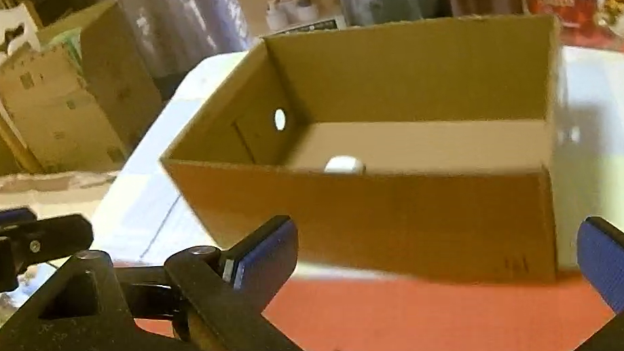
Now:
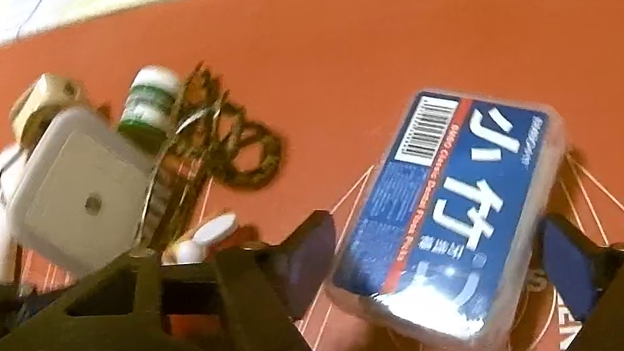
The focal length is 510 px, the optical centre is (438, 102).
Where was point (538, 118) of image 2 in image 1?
out of view
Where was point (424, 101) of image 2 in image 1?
out of view
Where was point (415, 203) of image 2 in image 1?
out of view
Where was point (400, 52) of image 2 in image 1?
out of view
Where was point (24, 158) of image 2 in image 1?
out of view
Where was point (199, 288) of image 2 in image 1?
on the gripper
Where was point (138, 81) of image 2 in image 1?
out of view
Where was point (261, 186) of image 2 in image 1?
out of view
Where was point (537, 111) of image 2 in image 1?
out of view
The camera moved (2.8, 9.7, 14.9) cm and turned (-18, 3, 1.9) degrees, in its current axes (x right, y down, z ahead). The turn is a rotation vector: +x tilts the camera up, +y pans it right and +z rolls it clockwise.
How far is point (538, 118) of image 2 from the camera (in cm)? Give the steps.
In image 1: out of view, so can't triangulate
Depth: about 14.3 cm
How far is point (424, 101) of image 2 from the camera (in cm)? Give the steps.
In image 1: out of view, so can't triangulate
Depth: about 15.1 cm
